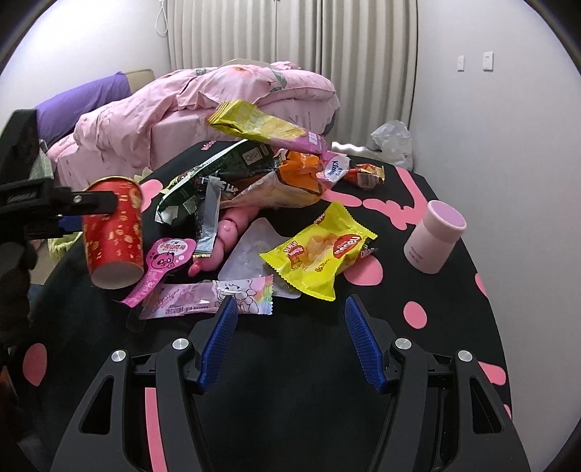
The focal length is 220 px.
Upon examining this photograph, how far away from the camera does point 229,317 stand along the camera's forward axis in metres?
0.107

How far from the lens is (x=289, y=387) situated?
12.7cm

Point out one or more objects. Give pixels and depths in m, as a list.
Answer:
- pale pink candy wrapper (207, 300): 0.151 m
- pink quilt (224, 94): 0.407 m
- orange bag (301, 174): 0.205 m
- small pink cylinder container (434, 236): 0.191 m
- yellow chip bag (320, 250): 0.208 m

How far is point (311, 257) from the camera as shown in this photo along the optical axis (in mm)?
199

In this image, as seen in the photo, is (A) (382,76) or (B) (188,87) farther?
(A) (382,76)

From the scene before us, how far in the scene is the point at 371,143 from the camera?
195.2 cm

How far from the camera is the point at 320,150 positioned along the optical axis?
216 millimetres

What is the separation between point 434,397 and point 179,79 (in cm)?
89.8

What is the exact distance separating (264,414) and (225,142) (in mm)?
486

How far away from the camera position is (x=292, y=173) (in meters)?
0.198

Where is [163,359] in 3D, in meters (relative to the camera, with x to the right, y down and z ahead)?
(-0.045, 0.041, 0.063)

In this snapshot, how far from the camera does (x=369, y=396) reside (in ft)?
0.403

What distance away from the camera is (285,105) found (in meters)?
0.520

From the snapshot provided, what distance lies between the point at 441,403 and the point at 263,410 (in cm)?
10.5

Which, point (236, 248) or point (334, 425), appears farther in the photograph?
point (236, 248)

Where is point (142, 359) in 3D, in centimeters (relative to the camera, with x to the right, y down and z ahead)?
(-5.9, 4.6, 6.7)

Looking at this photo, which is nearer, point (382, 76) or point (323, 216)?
point (323, 216)

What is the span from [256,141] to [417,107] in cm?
198.3
